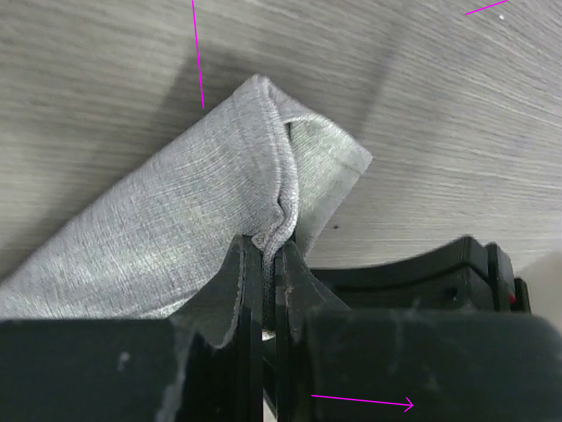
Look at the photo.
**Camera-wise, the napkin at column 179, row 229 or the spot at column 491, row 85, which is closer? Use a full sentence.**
Of the napkin at column 179, row 229 and the spot at column 491, row 85, the lower depth value goes to the napkin at column 179, row 229.

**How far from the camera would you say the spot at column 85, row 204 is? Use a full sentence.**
From the viewpoint of this photo, the spot at column 85, row 204 is 16.2 centimeters away.

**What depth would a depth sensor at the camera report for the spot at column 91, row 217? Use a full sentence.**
Looking through the camera, the spot at column 91, row 217 is about 15.9 centimeters away.

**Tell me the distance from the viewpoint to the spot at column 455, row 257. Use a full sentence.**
The distance from the camera to the spot at column 455, row 257 comes out to 15.6 centimeters.

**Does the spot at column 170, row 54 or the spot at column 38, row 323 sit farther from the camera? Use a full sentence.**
Of the spot at column 170, row 54 and the spot at column 38, row 323, the one sitting further away is the spot at column 170, row 54.

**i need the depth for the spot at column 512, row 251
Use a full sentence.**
The distance from the camera to the spot at column 512, row 251 is 38.0 centimeters.

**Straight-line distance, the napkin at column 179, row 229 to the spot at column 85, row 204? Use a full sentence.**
Between the napkin at column 179, row 229 and the spot at column 85, row 204, the distance is 3.8 centimeters.

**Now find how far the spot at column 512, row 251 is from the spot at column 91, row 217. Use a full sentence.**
The distance separating the spot at column 91, row 217 and the spot at column 512, row 251 is roughly 35.6 centimeters.

